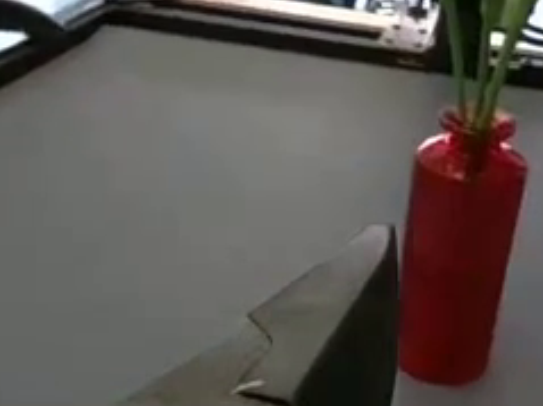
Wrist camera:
Estimate the distance from the camera to the red vase at pixel (457, 252). Answer: ~322 millimeters
Find the depth of pixel (219, 119). Answer: ~616 millimeters
For this image, determine the depth of pixel (12, 91). Answer: ~646 millimeters
farther from camera: pixel (64, 146) than pixel (173, 239)? Answer: yes
